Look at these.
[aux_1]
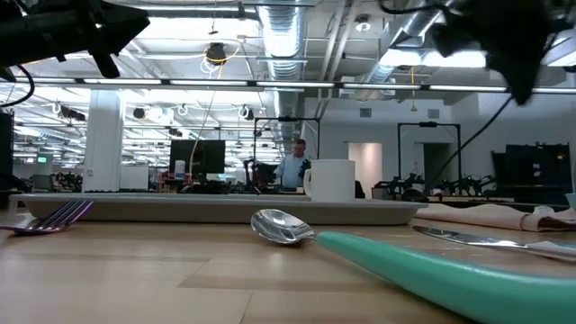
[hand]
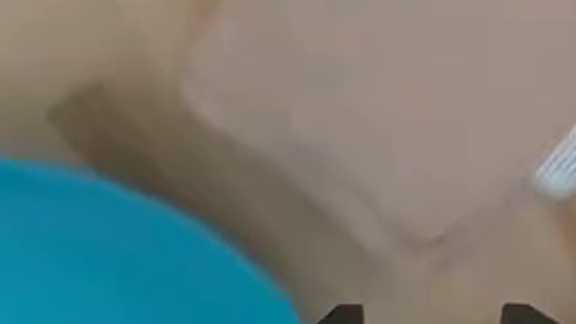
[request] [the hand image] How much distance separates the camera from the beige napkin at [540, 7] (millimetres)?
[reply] 220
